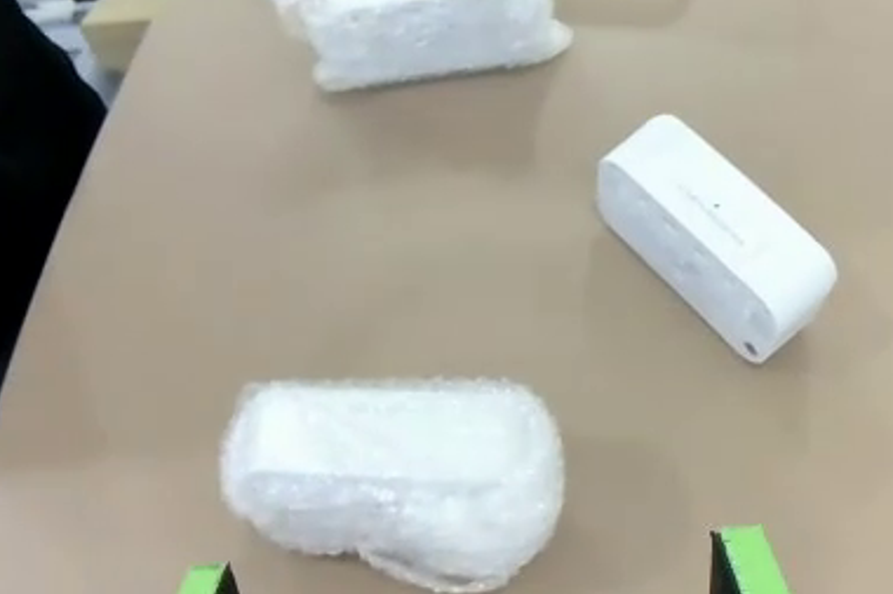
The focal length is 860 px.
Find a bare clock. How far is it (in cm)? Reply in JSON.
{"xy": [715, 235], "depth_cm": 41.6}
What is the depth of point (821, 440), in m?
0.440
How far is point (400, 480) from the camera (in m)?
0.360
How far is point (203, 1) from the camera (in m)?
0.615
